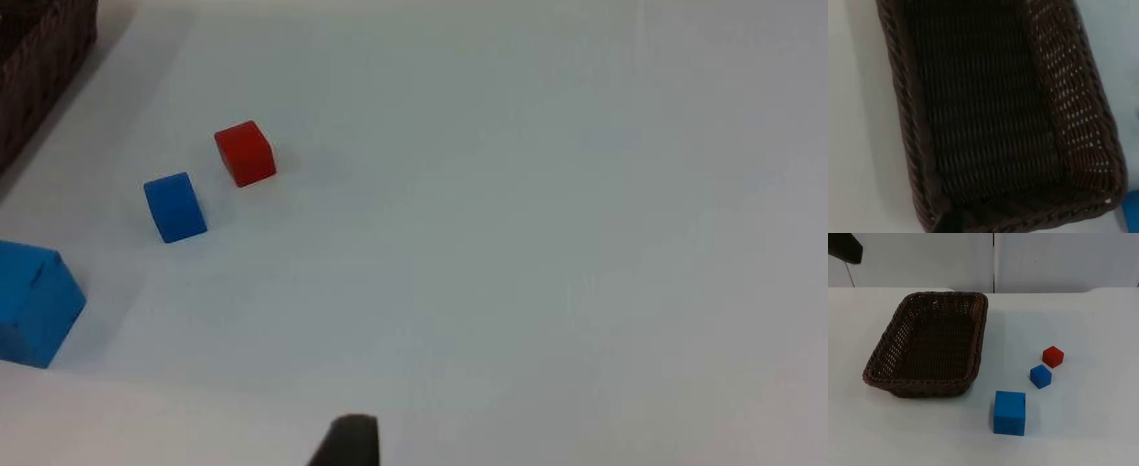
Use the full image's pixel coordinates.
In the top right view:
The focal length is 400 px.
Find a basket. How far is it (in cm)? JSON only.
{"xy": [1089, 88], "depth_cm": 37.8}
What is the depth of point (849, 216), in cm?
35.6
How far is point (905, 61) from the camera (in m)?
0.35
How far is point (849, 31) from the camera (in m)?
0.41
